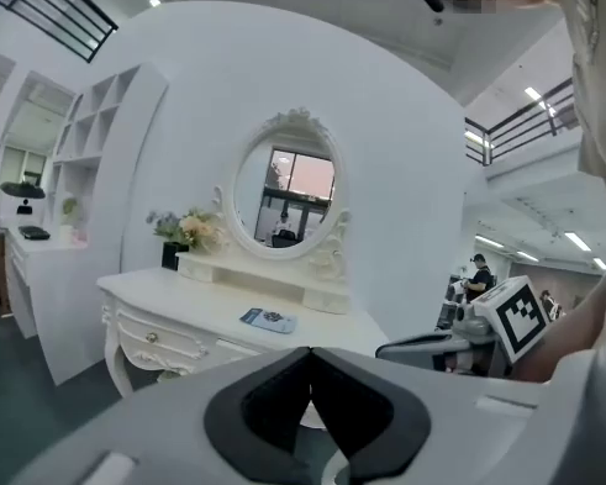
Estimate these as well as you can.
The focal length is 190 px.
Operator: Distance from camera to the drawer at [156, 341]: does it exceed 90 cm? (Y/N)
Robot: N.
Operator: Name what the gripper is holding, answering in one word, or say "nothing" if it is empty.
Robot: Nothing
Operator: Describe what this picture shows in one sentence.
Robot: A gripper with black fingertips is in front of an ornate white dressing table with an oval mirror, a flower arrangement and a small blue packet or card on it, in a bright room with people in the background.
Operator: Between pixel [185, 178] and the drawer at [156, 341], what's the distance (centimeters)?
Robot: Estimated: 81.4 cm.
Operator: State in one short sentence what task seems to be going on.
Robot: The open gripper faces the white dressing table, perhaps to pick something up or open a drawer, but the exact task isn't clear.
